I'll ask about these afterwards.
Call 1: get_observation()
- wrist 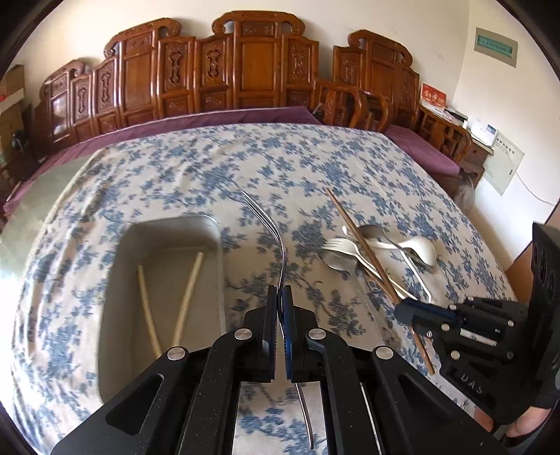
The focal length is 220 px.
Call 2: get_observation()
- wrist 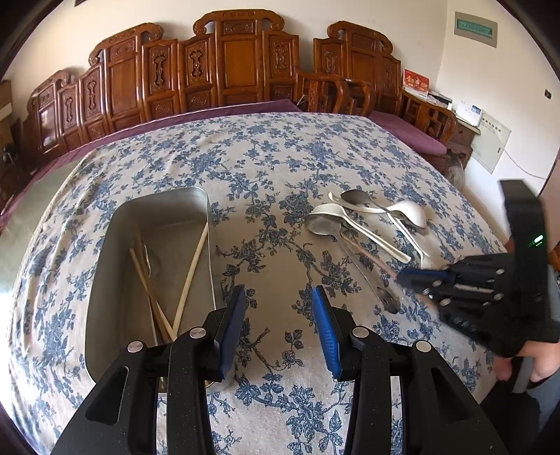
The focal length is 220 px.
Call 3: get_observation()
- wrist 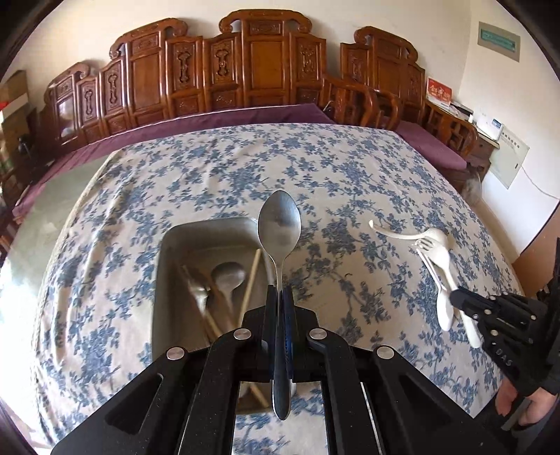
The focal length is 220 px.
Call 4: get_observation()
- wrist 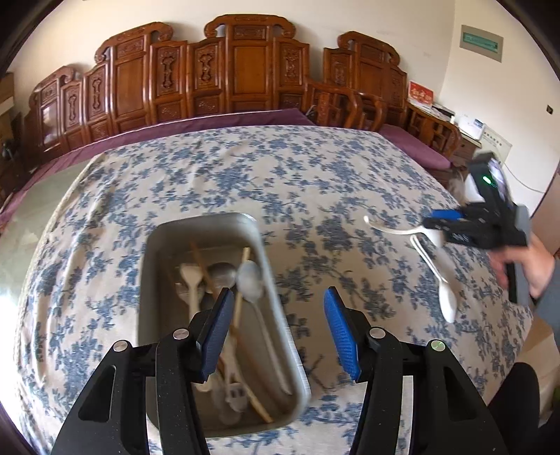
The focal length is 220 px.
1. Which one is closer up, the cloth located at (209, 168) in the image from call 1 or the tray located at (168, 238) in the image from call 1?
tray
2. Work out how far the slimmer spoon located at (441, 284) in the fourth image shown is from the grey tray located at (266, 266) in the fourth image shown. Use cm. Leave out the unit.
24.4
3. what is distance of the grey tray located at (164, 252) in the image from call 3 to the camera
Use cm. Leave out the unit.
22.4
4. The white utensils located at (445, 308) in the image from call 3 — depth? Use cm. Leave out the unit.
22.0
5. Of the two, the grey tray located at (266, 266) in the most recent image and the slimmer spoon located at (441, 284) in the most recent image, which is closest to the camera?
grey tray
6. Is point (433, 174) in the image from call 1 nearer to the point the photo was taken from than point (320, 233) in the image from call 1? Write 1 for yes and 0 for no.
0
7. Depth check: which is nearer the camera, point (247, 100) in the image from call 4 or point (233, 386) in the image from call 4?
point (233, 386) in the image from call 4
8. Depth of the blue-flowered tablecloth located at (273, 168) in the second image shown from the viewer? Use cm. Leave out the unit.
35.4
